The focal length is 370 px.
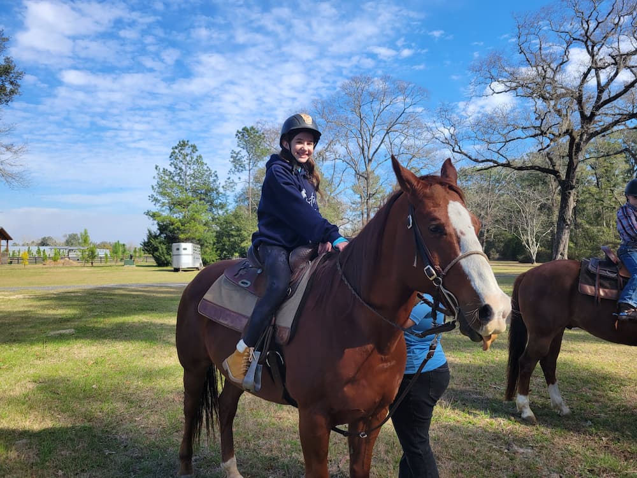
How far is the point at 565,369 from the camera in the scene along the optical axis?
6840 millimetres

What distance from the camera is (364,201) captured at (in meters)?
29.4

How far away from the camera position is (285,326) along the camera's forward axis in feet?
7.97

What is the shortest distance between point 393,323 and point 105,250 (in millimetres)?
89048

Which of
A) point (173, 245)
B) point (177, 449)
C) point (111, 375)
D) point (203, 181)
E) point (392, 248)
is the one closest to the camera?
point (392, 248)

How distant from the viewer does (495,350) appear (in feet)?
27.4

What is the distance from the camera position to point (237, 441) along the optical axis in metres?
4.30

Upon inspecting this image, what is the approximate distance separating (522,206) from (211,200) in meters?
38.0

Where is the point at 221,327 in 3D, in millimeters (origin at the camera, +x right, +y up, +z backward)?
(-832, -756, -3143)

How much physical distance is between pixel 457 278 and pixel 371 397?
0.95 meters

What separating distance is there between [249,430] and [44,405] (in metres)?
3.06

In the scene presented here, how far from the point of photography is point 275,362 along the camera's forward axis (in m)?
2.50

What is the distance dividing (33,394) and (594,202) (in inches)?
1633

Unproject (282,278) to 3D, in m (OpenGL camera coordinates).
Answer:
(-0.25, -0.28, -2.55)

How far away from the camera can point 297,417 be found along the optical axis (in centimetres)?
495

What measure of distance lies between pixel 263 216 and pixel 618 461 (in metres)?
4.51

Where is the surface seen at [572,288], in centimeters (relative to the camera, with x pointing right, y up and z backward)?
(359, -70, -520)

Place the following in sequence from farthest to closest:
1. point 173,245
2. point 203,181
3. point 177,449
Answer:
point 203,181 → point 173,245 → point 177,449

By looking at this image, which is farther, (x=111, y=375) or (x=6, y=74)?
(x=6, y=74)

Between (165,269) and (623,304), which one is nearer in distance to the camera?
(623,304)

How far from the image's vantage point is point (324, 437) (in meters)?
2.22

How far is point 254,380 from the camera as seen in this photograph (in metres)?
2.55

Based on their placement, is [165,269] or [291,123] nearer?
[291,123]
